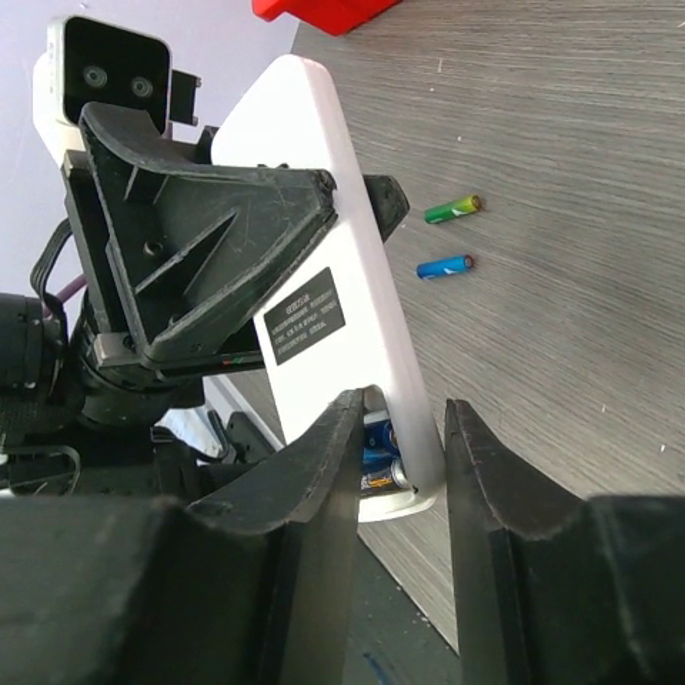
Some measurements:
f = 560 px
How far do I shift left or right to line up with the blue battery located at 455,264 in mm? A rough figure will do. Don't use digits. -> right twenty-eight millimetres
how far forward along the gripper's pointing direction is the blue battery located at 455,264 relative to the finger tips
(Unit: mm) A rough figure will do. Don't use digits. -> one hundred eighty-three millimetres
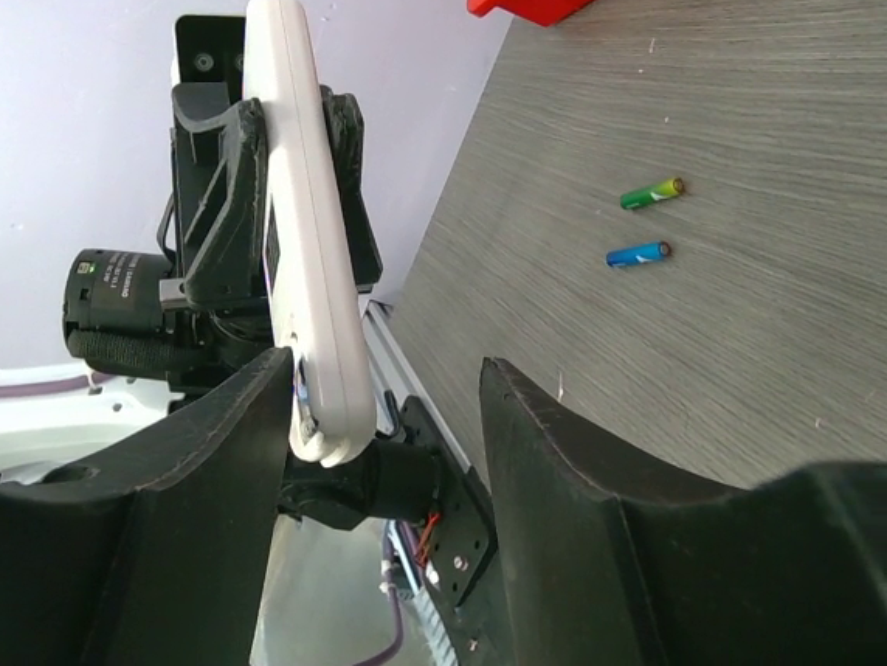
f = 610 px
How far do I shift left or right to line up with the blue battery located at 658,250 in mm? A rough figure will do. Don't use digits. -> right one hundred fifty-two millimetres
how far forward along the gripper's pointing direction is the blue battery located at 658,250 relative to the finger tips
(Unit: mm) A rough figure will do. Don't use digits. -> one hundred fifty-nine millimetres
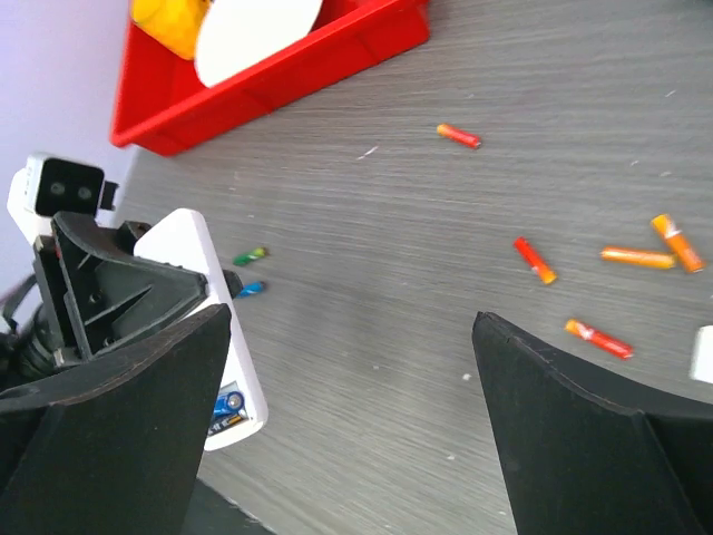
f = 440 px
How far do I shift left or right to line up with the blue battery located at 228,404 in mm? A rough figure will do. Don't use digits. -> left sixty-two millimetres
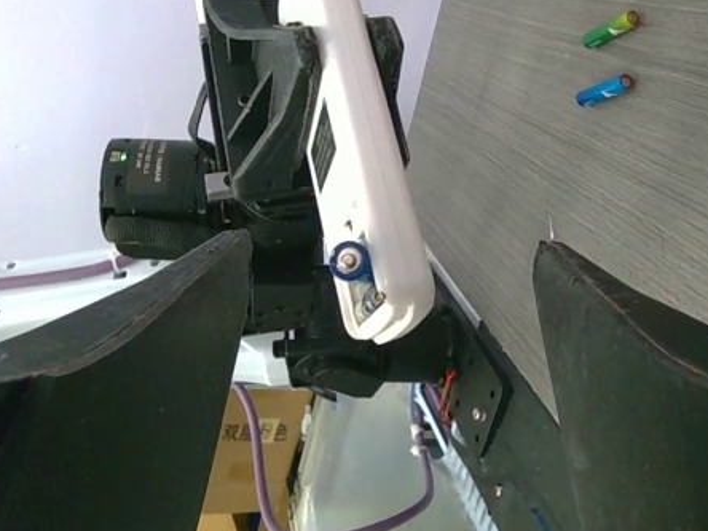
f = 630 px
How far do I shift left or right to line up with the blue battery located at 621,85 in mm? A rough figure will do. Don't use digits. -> right one hundred twenty-nine millimetres
